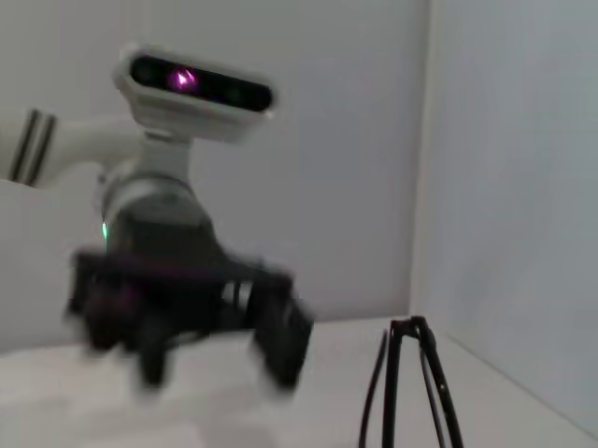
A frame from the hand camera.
The surface at (169, 36) is further than the surface at (277, 427) by how much, in cm?
Answer:
13.9
Which sits further from the lens, the surface at (36, 75) or the surface at (263, 238)?
Answer:
surface at (263, 238)
Say the depth of the surface at (458, 259). (Unit: cm)
Answer:
75.2
